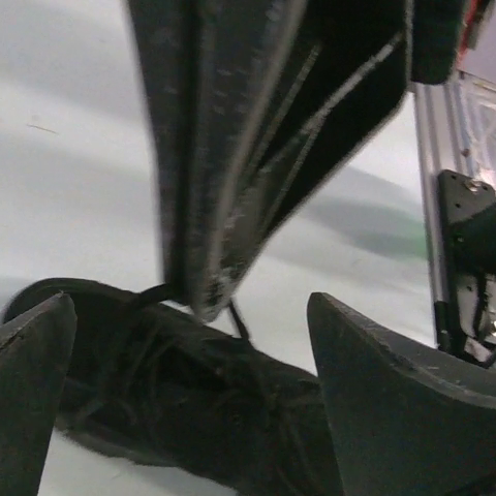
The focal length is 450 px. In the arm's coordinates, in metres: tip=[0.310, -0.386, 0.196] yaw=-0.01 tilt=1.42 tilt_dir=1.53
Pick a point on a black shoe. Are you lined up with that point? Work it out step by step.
Black shoe: at (179, 400)
Where the gripper would land if lowered vertically: (185, 301)
Gap right in the image ~ 0.018 m
Gap up in the image ~ -0.010 m
Image right, in the arm's axes = (cos(yaw), sin(yaw)) = (cos(-0.01), sin(-0.01)) = (1.000, -0.010)
Image up, in the arm's axes = (-sin(yaw), cos(yaw)) = (0.010, 1.000)
Move = gap right * image right + gap up * image up = 0.018 * (1.000, -0.010) + (-0.010) * (0.010, 1.000) = (0.018, -0.010) m
New position = tip + move = (0.310, -0.386) + (0.018, -0.010) = (0.328, -0.396) m
Length of the move = sqrt(0.018**2 + (-0.010)**2) = 0.021 m
Lined up (within 0.02 m)? 0.021 >= 0.02, so no
